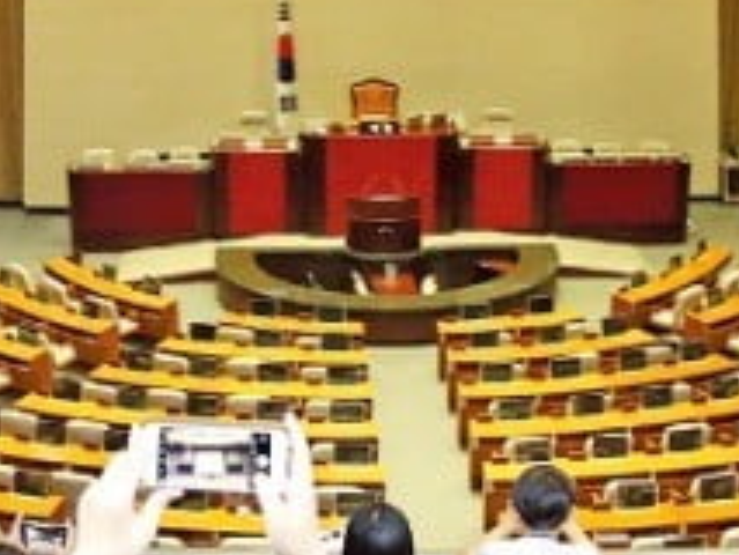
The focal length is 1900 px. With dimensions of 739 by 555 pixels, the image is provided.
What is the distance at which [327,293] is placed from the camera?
16.1 meters

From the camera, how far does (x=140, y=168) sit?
18.1 metres

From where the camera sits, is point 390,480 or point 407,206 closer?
point 390,480

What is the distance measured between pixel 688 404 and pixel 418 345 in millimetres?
3582

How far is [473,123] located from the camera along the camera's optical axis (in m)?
19.9

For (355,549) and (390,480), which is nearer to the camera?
(355,549)

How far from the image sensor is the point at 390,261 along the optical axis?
55.8 feet

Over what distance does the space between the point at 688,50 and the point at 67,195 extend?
6.59 metres

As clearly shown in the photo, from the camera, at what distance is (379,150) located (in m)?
17.9

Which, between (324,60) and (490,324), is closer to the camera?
(490,324)

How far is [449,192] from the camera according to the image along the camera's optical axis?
1815 cm

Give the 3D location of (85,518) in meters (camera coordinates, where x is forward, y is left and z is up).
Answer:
(2.15, 0.32, -0.27)

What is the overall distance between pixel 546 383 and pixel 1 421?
3529 millimetres

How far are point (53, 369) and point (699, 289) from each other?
5012 millimetres

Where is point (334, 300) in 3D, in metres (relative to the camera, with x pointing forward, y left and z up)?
(15.75, 0.29, -0.19)

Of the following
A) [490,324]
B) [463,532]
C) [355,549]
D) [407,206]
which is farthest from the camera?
[407,206]

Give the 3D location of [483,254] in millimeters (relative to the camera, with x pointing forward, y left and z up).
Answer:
(17333, -1046, 204)

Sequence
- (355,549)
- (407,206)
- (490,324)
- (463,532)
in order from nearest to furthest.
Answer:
(355,549)
(463,532)
(490,324)
(407,206)

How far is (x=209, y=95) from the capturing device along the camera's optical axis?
19808 mm

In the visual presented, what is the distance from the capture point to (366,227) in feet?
55.8

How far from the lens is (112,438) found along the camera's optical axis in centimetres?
1172

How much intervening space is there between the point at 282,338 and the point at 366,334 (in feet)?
3.20

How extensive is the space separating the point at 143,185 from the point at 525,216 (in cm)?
362
